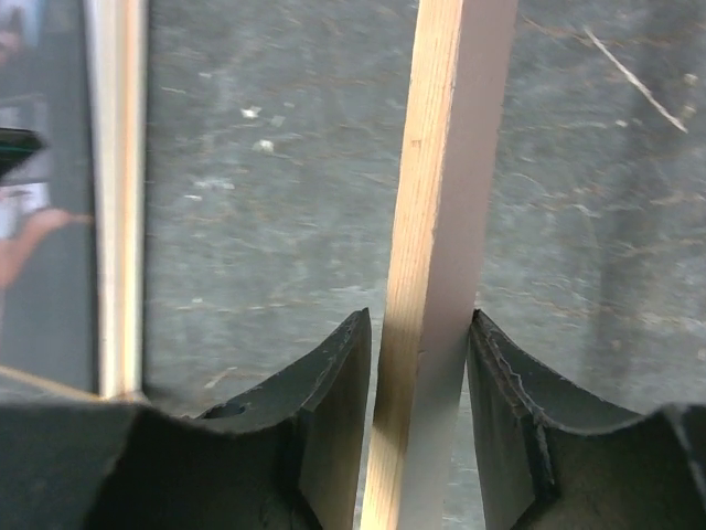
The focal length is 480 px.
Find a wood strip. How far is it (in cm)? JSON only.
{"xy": [464, 28], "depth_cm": 11.6}
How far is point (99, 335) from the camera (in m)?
0.39
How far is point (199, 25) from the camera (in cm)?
32.0
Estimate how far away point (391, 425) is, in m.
0.13
